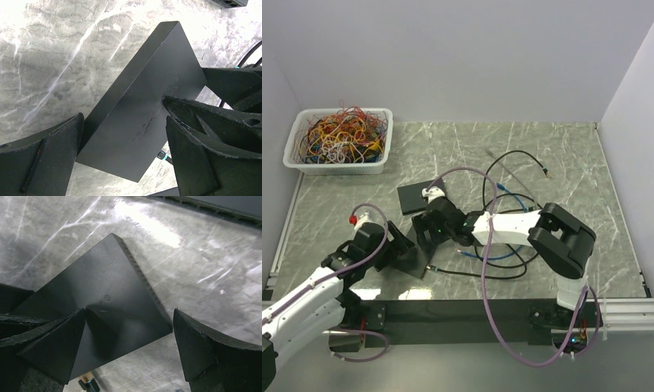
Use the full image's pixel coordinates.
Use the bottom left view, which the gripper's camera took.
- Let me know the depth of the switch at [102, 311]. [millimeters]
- approximately 148 millimeters
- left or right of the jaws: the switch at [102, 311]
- left
